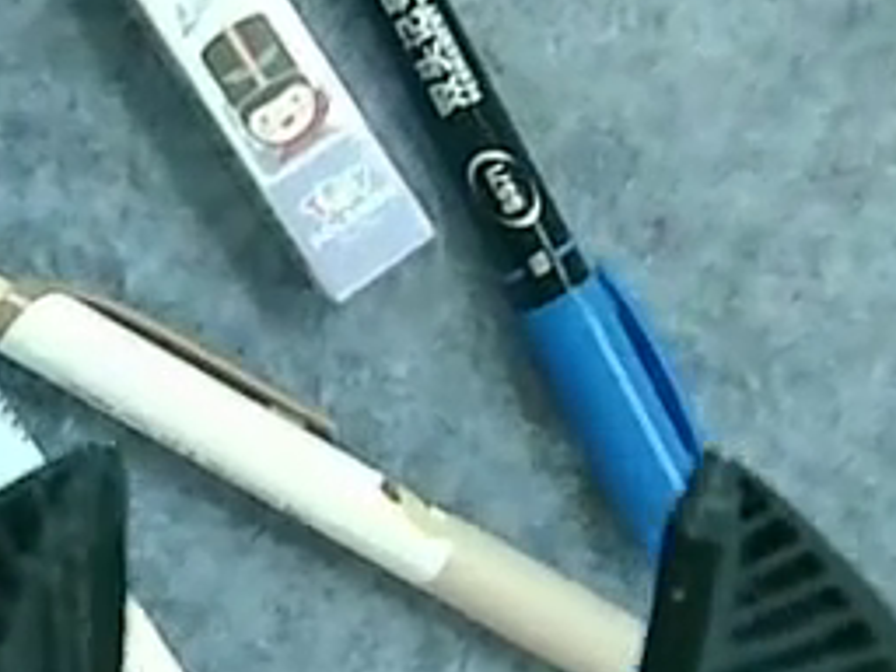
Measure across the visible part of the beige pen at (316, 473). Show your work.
Physical span ≈ 1.1 cm
Opposite edges: (292, 517), (335, 441)
Apparent span = √((335 − 292)² + (517 − 441)²) = 87 px
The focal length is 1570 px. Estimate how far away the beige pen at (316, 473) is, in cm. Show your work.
Depth = focal length × physical span / apparent span = 1570 × 1.1 / 87 = 19.9 cm
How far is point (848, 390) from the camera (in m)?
0.222
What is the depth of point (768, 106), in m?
0.220
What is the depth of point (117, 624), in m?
0.126
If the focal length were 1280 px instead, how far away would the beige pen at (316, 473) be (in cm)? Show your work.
Depth = focal length × physical span / apparent span = 1280 × 1.1 / 87 = 16.2 cm
